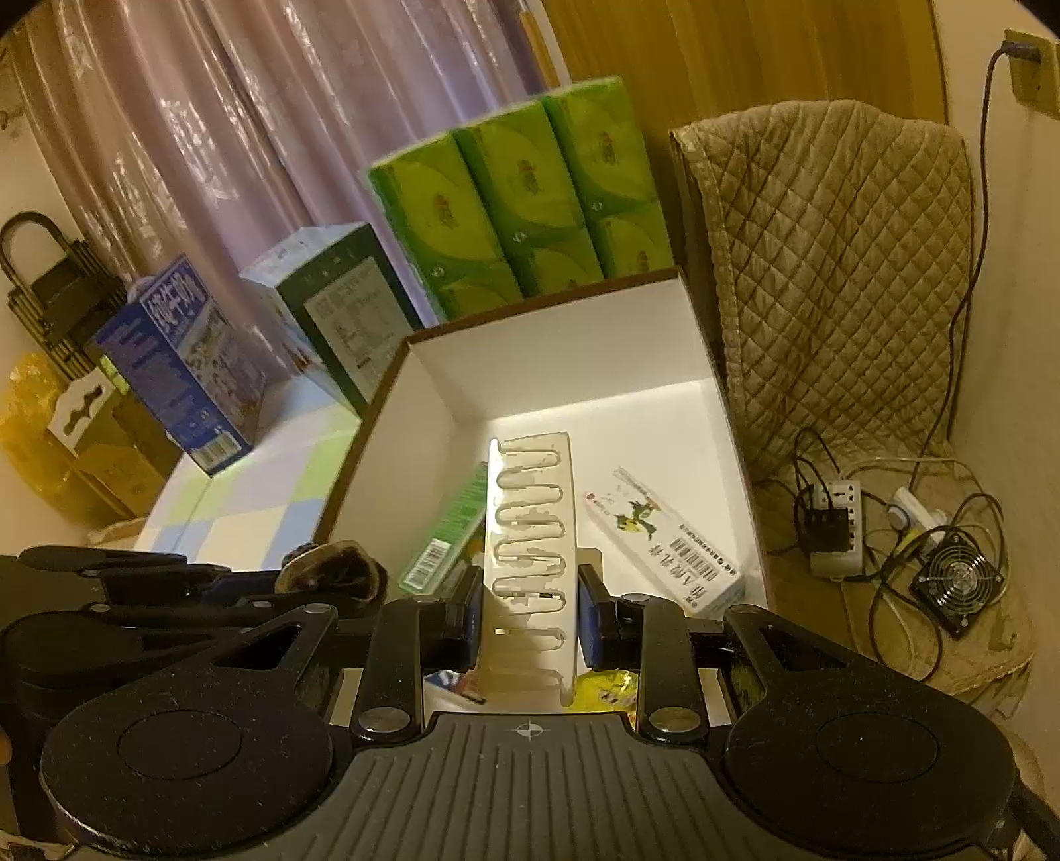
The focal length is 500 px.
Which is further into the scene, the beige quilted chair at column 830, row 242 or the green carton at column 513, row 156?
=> beige quilted chair
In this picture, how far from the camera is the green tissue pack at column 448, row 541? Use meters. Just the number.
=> 0.330
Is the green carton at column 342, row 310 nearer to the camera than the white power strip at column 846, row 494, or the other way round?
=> green carton
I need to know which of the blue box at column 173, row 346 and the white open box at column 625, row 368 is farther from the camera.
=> blue box
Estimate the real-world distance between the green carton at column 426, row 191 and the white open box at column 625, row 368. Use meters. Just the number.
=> 0.238
